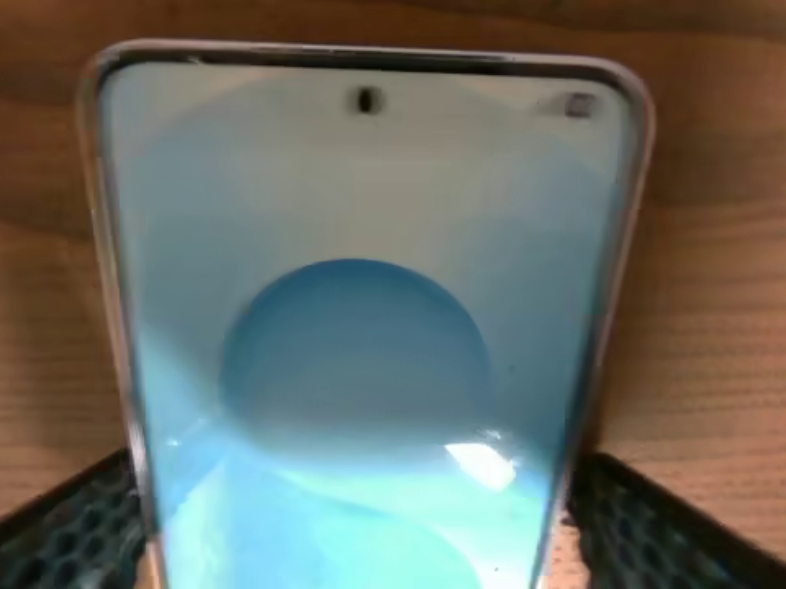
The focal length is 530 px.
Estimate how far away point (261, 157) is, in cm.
7.1
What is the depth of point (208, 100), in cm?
6.9
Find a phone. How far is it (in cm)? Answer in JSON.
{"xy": [364, 202], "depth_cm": 7.3}
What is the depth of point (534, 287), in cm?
7.8
